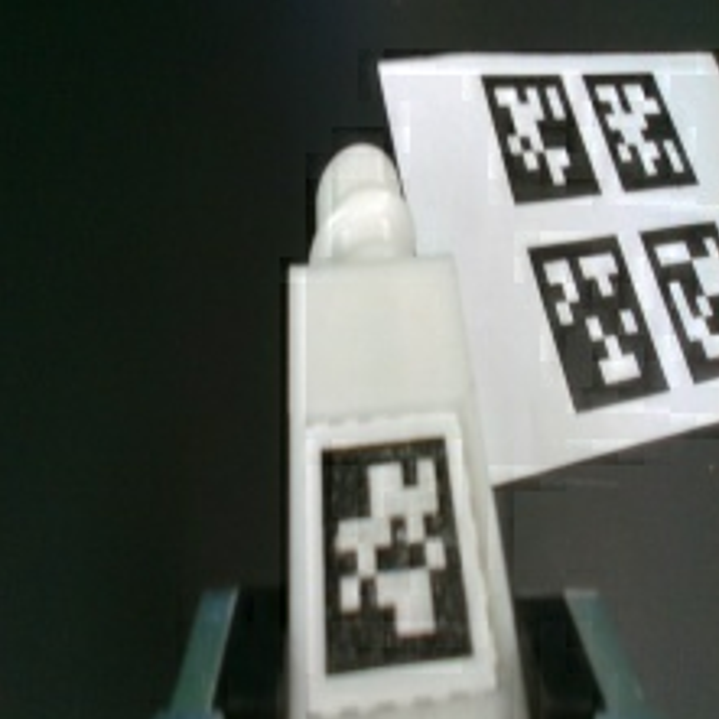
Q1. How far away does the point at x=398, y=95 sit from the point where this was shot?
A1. 250 millimetres

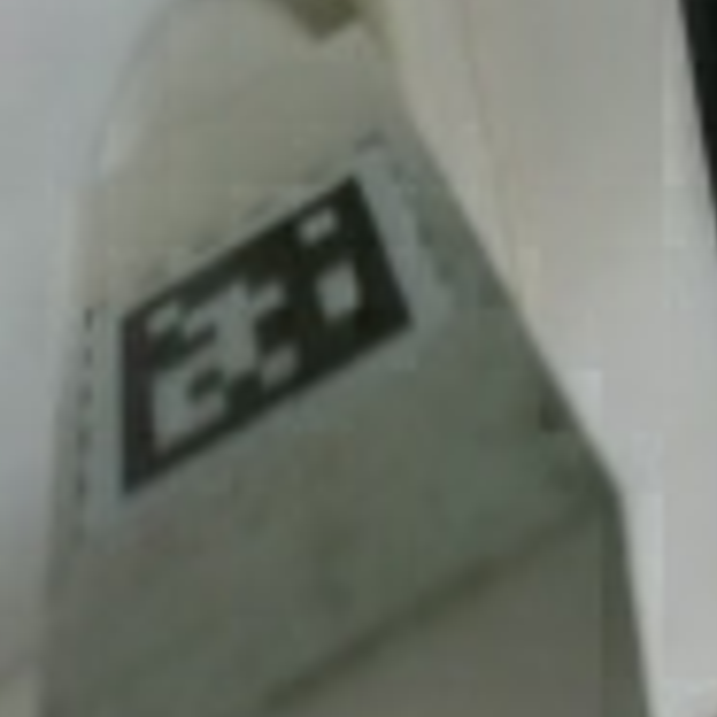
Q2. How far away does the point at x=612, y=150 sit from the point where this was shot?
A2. 130 millimetres

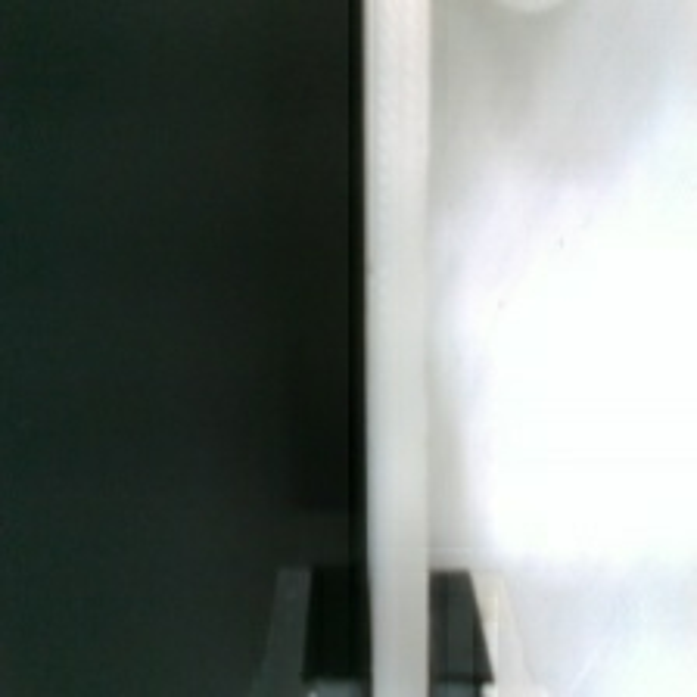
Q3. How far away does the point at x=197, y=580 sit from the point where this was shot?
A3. 99 millimetres

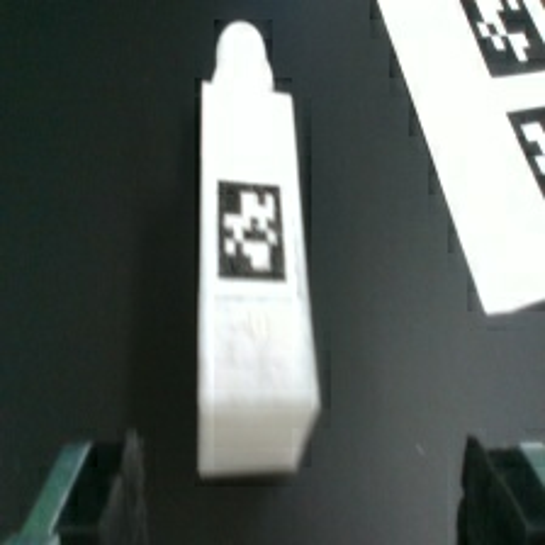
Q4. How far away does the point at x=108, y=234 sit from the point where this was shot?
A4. 140 millimetres

